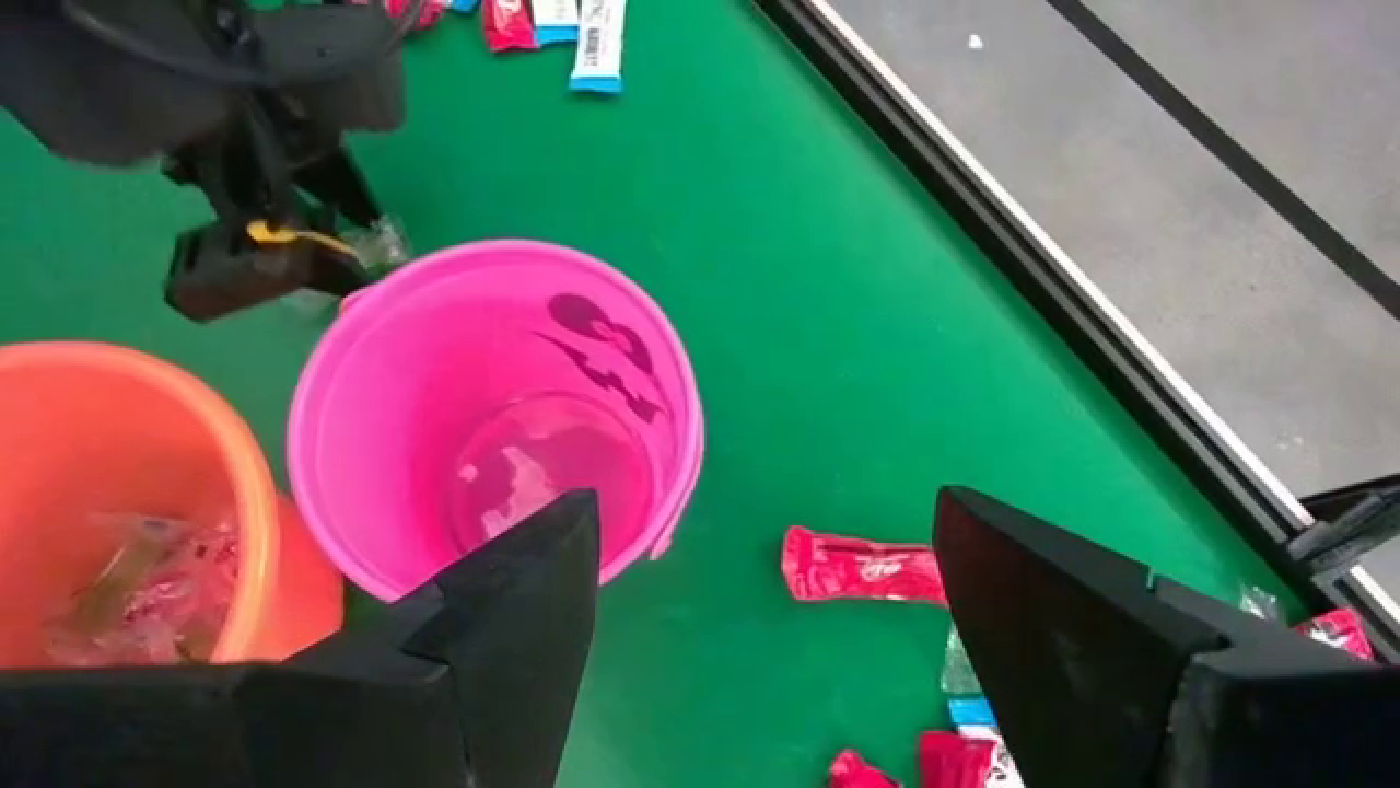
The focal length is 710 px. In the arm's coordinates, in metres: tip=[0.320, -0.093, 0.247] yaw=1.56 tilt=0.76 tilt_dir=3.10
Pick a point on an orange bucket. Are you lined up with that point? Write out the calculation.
Orange bucket: at (123, 438)
Going straight down, the gripper lands at: (720, 639)
Offset right in the image ≈ -0.236 m
Offset up in the image ≈ 0.065 m
Image right, in the arm's axes = (cos(yaw), sin(yaw)) = (cos(1.56), sin(1.56)) = (0.011, 1.000)
Image up, in the arm's axes = (-sin(yaw), cos(yaw)) = (-1.000, 0.011)
Move = offset right · image right + offset up · image up = -0.236 · (0.011, 1.000) + 0.065 · (-1.000, 0.011) = (-0.068, -0.235) m
Target = tip + move = (0.320, -0.093) + (-0.068, -0.235) = (0.252, -0.328) m
Distance to move = √((-0.068)² + (-0.235)²) = 0.245 m
Lined up (within 0.02 m)? 0.245 ≥ 0.02, so no
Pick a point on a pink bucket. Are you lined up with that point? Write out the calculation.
Pink bucket: at (497, 392)
Going straight down, the gripper lands at: (720, 639)
Offset right in the image ≈ -0.114 m
Offset up in the image ≈ 0.119 m
Image right, in the arm's axes = (cos(yaw), sin(yaw)) = (cos(1.56), sin(1.56)) = (0.011, 1.000)
Image up, in the arm's axes = (-sin(yaw), cos(yaw)) = (-1.000, 0.011)
Move = offset right · image right + offset up · image up = -0.114 · (0.011, 1.000) + 0.119 · (-1.000, 0.011) = (-0.120, -0.113) m
Target = tip + move = (0.320, -0.093) + (-0.120, -0.113) = (0.200, -0.206) m
Distance to move = √((-0.120)² + (-0.113)²) = 0.165 m
Lined up (within 0.02 m)? 0.165 ≥ 0.02, so no
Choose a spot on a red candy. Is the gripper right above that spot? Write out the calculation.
Red candy: at (838, 568)
Going straight down, the gripper lands at: (720, 639)
Offset right in the image ≈ 0.057 m
Offset up in the image ≈ 0.032 m
Image right, in the arm's axes = (cos(yaw), sin(yaw)) = (cos(1.56), sin(1.56)) = (0.011, 1.000)
Image up, in the arm's axes = (-sin(yaw), cos(yaw)) = (-1.000, 0.011)
Move = offset right · image right + offset up · image up = 0.057 · (0.011, 1.000) + 0.032 · (-1.000, 0.011) = (-0.031, 0.057) m
Target = tip + move = (0.320, -0.093) + (-0.031, 0.057) = (0.289, -0.036) m
Distance to move = √((-0.031)² + 0.057²) = 0.065 m
Lined up (within 0.02 m)? 0.065 ≥ 0.02, so no
